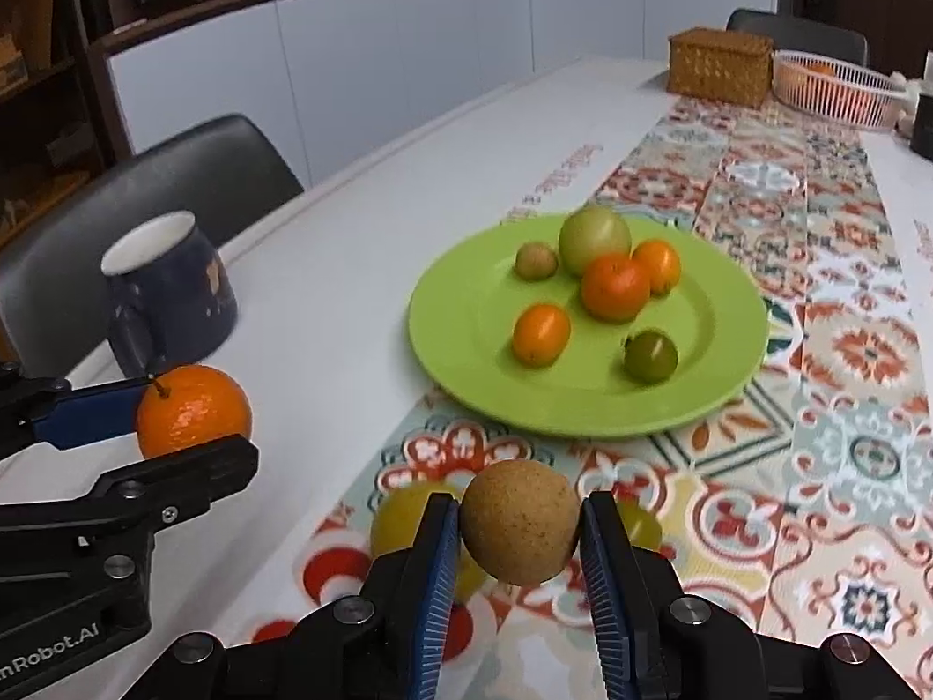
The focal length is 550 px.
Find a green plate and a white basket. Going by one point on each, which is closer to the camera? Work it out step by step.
Green plate: pixel (470, 298), depth ≈ 35.3 cm
White basket: pixel (852, 94), depth ≈ 67.1 cm
Depths: 35.3 < 67.1
Closer to the camera: green plate
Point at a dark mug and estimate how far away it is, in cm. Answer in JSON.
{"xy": [171, 294], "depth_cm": 29.9}
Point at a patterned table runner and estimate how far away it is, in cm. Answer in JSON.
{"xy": [793, 504], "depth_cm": 23.4}
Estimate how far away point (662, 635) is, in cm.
7.3
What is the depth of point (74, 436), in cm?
13.0
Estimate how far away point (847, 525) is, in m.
0.220
